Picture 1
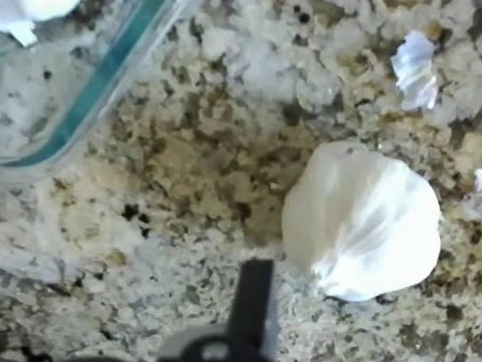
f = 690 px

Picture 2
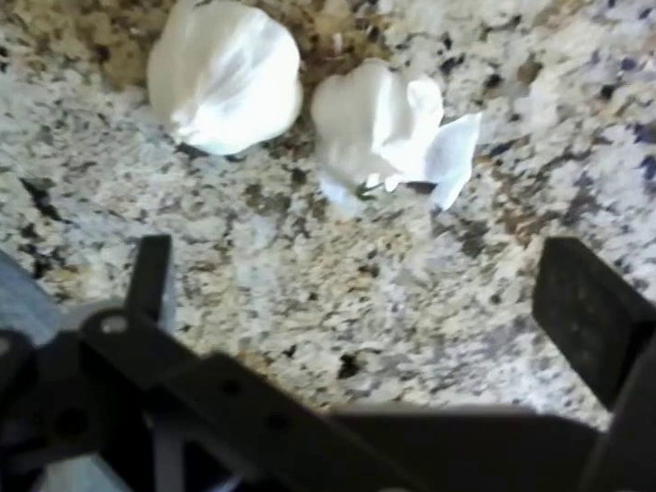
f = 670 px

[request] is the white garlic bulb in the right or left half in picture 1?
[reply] right
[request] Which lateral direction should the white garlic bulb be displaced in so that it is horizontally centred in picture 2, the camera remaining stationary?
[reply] right
